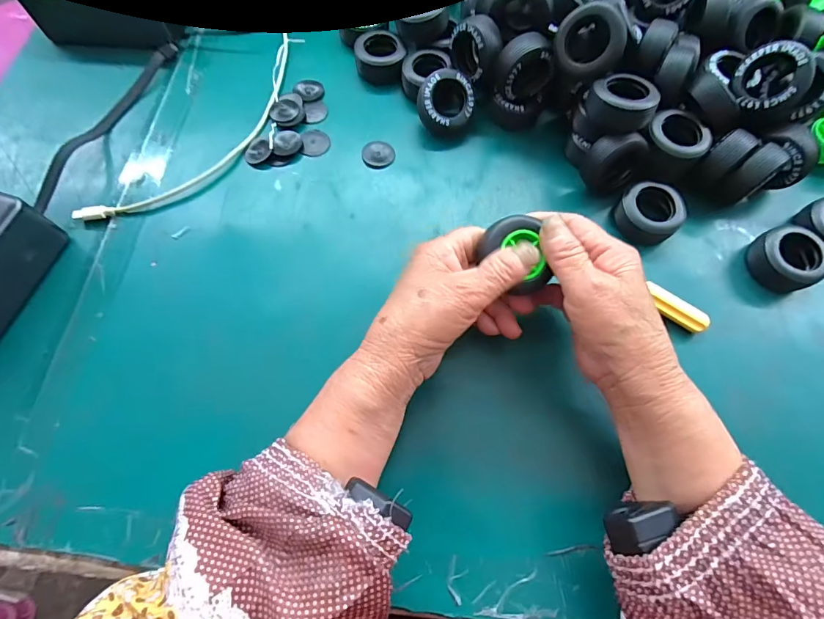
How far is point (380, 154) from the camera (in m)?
0.36
